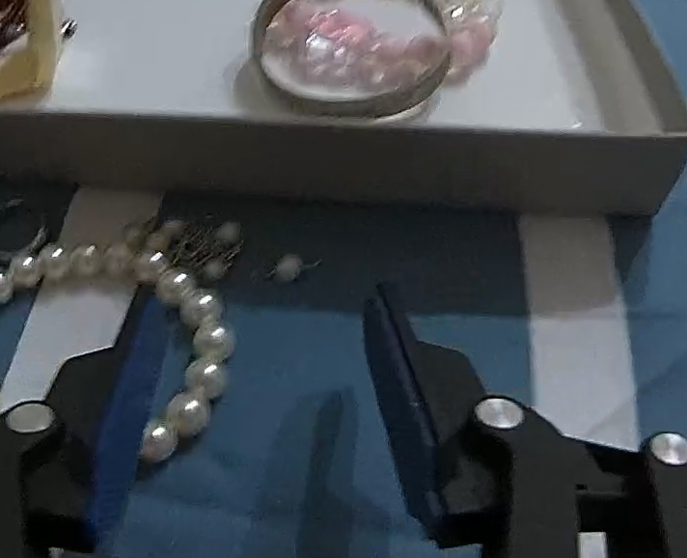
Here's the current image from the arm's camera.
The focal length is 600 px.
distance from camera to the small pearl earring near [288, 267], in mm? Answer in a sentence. The distance between the lens and the small pearl earring near [288, 267] is 150 millimetres.
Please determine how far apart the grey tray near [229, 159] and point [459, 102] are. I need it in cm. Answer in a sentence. The actual distance between the grey tray near [229, 159] and point [459, 102] is close to 8.2 centimetres.
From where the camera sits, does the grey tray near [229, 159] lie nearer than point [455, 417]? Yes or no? no
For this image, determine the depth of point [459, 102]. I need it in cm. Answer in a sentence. The camera sees point [459, 102] at a depth of 18.6 centimetres.
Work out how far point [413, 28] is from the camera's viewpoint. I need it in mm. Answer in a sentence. The estimated depth of point [413, 28] from the camera is 204 millimetres.
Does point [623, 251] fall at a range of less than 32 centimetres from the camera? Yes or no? yes
